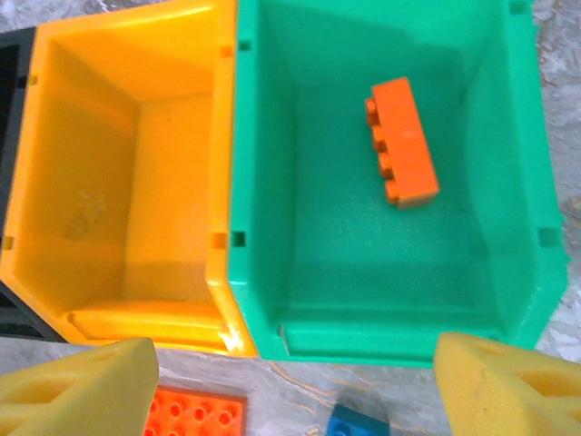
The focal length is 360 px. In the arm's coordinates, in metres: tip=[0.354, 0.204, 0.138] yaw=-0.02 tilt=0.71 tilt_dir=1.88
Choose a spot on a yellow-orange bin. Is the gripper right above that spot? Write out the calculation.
Yellow-orange bin: pixel (115, 229)
Spot straight below the gripper: (338, 328)
Offset right in the image ≈ -0.143 m
Offset up in the image ≈ 0.059 m
Image right, in the arm's axes = (cos(yaw), sin(yaw)) = (cos(-0.02), sin(-0.02)) = (1.000, -0.020)
Image up, in the arm's axes = (-sin(yaw), cos(yaw)) = (0.020, 1.000)
Move = offset right · image right + offset up · image up = -0.143 · (1.000, -0.020) + 0.059 · (0.020, 1.000) = (-0.142, 0.062) m
Target = tip + move = (0.354, 0.204) + (-0.142, 0.062) = (0.212, 0.266) m
Length of the move = √((-0.142)² + 0.062²) = 0.155 m
Lined up (within 0.02 m)? 0.155 ≥ 0.02, so no
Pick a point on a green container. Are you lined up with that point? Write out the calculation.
Green container: pixel (341, 276)
Spot straight below the gripper: (338, 328)
Offset right in the image ≈ -0.003 m
Offset up in the image ≈ 0.026 m
Image right, in the arm's axes = (cos(yaw), sin(yaw)) = (cos(-0.02), sin(-0.02)) = (1.000, -0.020)
Image up, in the arm's axes = (-sin(yaw), cos(yaw)) = (0.020, 1.000)
Move = offset right · image right + offset up · image up = -0.003 · (1.000, -0.020) + 0.026 · (0.020, 1.000) = (-0.002, 0.026) m
Target = tip + move = (0.354, 0.204) + (-0.002, 0.026) = (0.352, 0.230) m
Length of the move = √((-0.002)² + 0.026²) = 0.026 m
Lined up (within 0.02 m)? 0.026 ≥ 0.02, so no
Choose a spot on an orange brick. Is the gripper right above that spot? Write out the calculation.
Orange brick: pixel (398, 138)
Spot straight below the gripper: (338, 328)
Offset right in the image ≈ 0.033 m
Offset up in the image ≈ 0.094 m
Image right, in the arm's axes = (cos(yaw), sin(yaw)) = (cos(-0.02), sin(-0.02)) = (1.000, -0.020)
Image up, in the arm's axes = (-sin(yaw), cos(yaw)) = (0.020, 1.000)
Move = offset right · image right + offset up · image up = 0.033 · (1.000, -0.020) + 0.094 · (0.020, 1.000) = (0.035, 0.093) m
Target = tip + move = (0.354, 0.204) + (0.035, 0.093) = (0.389, 0.297) m
Length of the move = √(0.035² + 0.093²) = 0.099 m
Lined up (within 0.02 m)? 0.099 ≥ 0.02, so no
